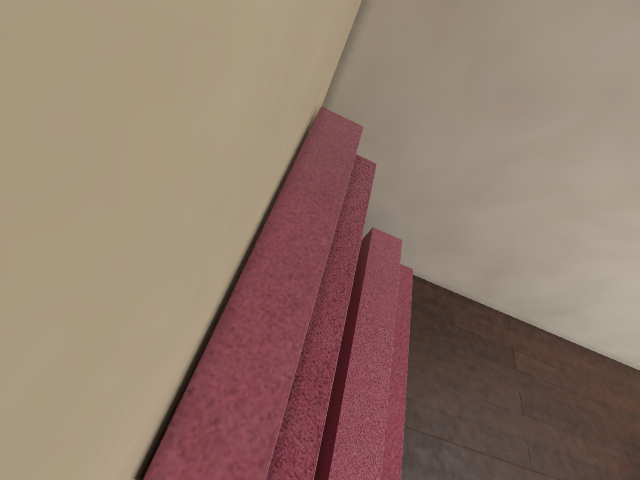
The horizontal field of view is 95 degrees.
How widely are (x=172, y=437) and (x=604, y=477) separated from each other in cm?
228.3

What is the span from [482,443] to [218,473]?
156.3 centimetres

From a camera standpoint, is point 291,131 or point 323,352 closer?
point 291,131

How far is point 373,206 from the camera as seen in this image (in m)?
1.48

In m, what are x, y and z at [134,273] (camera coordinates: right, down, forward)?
(-0.074, 0.013, 0.117)

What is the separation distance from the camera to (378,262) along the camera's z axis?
112.3 cm

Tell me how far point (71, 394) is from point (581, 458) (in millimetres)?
2347

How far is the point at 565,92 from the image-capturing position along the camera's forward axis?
915 mm

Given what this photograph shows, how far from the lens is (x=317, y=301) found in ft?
1.81

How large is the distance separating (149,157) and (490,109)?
1186 mm

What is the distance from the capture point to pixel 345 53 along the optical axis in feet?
3.21

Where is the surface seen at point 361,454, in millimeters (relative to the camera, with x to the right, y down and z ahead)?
(108, 557, 766)

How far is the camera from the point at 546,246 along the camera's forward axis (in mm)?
1410

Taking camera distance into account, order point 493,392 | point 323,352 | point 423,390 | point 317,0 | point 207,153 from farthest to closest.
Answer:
point 493,392, point 423,390, point 323,352, point 317,0, point 207,153

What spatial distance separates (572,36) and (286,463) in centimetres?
121.2

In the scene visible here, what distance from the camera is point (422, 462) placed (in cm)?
129.2

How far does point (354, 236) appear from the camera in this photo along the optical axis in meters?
0.67

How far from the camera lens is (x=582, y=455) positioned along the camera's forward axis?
157.3cm

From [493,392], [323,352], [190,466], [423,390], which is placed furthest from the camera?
[493,392]

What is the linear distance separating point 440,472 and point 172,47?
1718 mm

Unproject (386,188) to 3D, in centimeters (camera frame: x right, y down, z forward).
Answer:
(30.9, -24.0, 137.2)

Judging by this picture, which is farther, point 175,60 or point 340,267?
point 340,267

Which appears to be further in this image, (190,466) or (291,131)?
(291,131)
